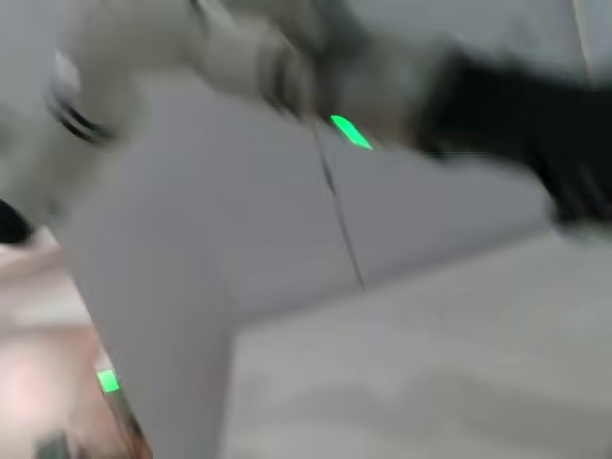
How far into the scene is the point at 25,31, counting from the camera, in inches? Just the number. 31.2
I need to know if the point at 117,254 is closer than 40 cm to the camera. no
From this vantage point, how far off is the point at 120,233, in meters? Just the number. 0.854
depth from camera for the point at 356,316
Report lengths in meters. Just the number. 0.820
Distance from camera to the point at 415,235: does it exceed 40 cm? yes
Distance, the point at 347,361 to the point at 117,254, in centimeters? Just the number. 38.8
